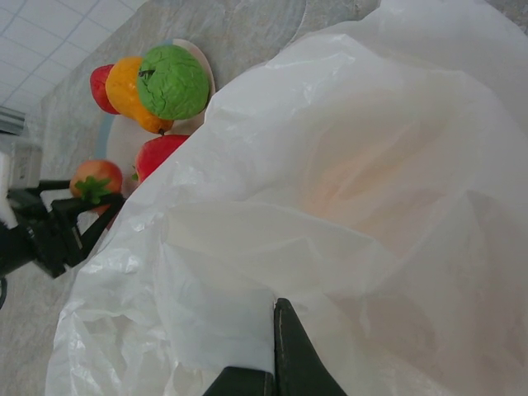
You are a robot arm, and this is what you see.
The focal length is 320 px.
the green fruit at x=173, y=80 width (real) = 0.067 metres
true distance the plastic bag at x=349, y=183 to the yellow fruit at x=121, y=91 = 0.264 metres
